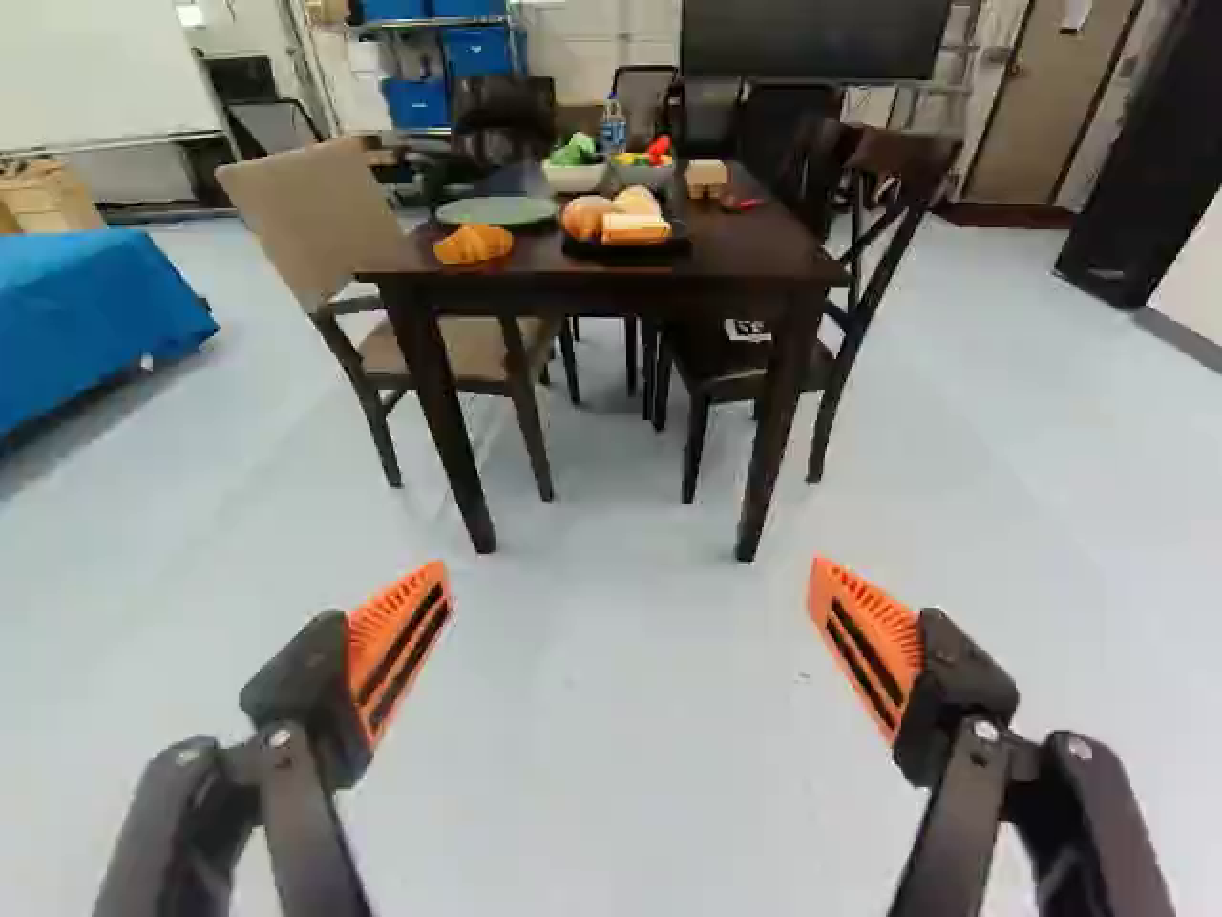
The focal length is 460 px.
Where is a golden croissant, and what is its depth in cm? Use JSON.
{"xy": [474, 247], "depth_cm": 73.6}
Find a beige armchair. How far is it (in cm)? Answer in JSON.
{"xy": [325, 218], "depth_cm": 101.2}
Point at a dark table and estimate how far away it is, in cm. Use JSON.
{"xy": [632, 287], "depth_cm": 73.2}
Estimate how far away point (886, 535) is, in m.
1.236
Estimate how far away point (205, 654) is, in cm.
101.2
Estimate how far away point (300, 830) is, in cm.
8.7
